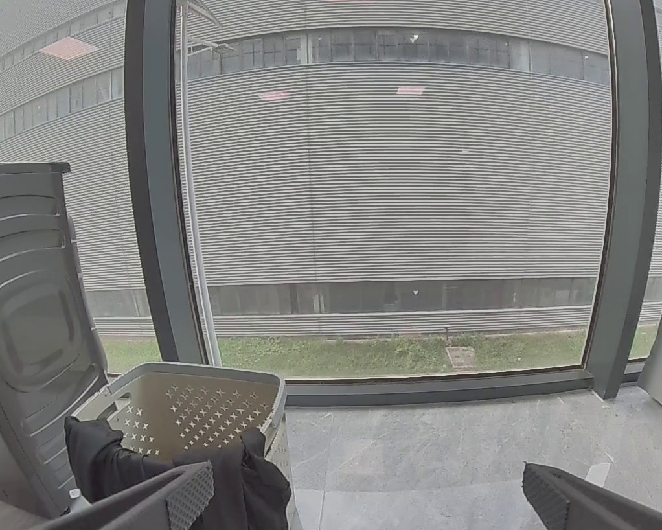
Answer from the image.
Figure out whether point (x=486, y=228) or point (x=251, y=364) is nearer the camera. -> The nearer one is point (x=486, y=228).
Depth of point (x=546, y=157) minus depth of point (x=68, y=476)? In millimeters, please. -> Around 274 mm deeper.
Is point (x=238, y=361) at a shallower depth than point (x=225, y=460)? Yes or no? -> no
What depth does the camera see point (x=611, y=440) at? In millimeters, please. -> About 714 mm.
